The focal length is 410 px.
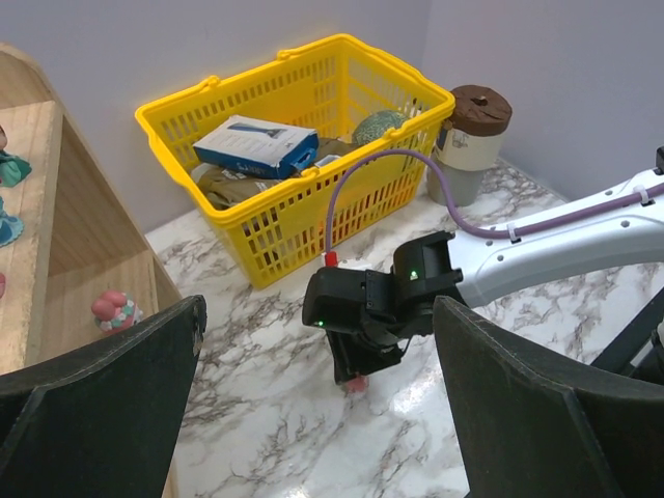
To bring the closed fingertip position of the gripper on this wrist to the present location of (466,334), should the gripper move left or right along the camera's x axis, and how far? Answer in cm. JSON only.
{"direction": "right", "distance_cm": 4.2}

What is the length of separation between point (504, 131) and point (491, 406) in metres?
0.691

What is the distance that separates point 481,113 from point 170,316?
675 mm

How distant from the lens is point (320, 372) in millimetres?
638

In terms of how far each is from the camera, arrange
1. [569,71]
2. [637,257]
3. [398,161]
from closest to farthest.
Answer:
[637,257] → [398,161] → [569,71]

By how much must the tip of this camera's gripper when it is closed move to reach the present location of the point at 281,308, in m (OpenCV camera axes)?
(-0.086, 0.077, 0.560)

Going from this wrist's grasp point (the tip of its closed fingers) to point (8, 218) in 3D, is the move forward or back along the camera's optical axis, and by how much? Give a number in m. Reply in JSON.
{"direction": "forward", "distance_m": 0.107}

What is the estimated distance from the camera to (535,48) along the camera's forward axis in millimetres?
784

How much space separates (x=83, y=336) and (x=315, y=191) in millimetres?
351

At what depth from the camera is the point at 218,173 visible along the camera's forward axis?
687 millimetres

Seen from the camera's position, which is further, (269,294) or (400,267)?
(269,294)

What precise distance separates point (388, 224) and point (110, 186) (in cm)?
52.0

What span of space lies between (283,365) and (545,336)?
430 mm

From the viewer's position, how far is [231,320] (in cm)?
69.9

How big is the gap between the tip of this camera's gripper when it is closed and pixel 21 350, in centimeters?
17.2

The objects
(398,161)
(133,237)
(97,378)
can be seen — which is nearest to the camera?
(97,378)

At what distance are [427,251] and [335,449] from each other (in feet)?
1.128

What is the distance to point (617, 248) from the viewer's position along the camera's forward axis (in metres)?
0.319

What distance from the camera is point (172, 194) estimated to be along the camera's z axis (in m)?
0.829

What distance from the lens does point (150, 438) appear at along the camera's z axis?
0.107 m

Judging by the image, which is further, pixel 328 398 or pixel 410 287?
pixel 328 398

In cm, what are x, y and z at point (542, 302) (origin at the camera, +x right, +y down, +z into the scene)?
(36.1, 8.4, 70.3)

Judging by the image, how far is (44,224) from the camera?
26.9cm

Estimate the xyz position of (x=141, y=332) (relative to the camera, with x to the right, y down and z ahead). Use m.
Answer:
(-0.051, 0.021, 0.106)

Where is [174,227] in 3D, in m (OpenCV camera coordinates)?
(-0.328, -0.054, 0.831)

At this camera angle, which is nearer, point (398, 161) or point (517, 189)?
point (398, 161)

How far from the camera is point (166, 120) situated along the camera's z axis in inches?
27.58
